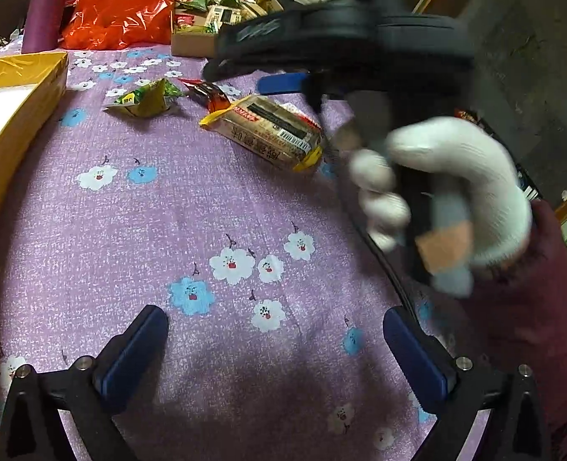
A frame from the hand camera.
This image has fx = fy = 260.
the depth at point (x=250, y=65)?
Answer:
About 0.128 m from the camera.
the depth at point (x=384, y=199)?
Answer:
About 0.115 m from the camera.
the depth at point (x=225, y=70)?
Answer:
About 0.145 m from the camera.
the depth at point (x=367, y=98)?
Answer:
About 0.112 m from the camera.
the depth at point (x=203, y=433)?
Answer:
About 0.082 m from the camera.
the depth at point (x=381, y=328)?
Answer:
About 0.159 m from the camera.
